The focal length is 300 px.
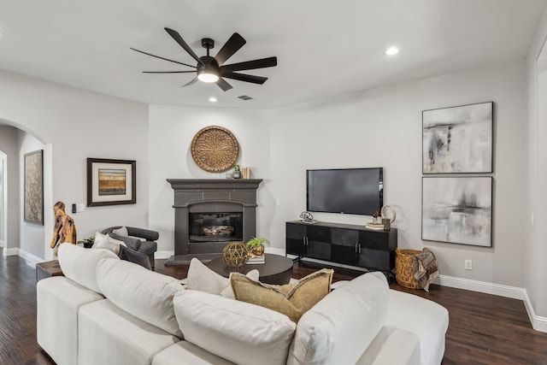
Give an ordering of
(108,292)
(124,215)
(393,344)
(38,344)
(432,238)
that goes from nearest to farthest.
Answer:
(393,344) → (108,292) → (38,344) → (432,238) → (124,215)

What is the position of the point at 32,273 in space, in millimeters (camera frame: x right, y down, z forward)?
(-3628, 1374, 4523)

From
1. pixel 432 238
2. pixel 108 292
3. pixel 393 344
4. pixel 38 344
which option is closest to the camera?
pixel 393 344

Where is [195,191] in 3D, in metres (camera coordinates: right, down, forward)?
(-1.41, 0.17, 5.41)

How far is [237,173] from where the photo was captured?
217 inches

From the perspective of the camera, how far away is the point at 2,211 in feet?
20.1

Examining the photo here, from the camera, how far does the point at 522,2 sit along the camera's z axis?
2.38 m

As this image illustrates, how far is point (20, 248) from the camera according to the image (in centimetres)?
569

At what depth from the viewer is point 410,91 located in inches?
166

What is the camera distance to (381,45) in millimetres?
3098

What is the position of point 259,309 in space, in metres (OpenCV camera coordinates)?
(-0.06, 0.53, 1.25)

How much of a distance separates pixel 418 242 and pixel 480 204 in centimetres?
90

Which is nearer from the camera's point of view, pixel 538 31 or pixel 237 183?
pixel 538 31

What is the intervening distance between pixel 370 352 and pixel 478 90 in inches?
145

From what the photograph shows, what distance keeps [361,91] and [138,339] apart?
14.3ft

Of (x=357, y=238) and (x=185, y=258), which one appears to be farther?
(x=185, y=258)

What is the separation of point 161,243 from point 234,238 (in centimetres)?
130

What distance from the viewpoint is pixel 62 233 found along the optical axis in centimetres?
284

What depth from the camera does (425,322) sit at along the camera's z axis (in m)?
1.94

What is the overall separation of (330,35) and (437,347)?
2.70 m

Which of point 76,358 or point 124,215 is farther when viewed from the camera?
point 124,215

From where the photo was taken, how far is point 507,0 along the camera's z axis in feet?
7.70

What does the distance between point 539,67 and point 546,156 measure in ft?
2.69
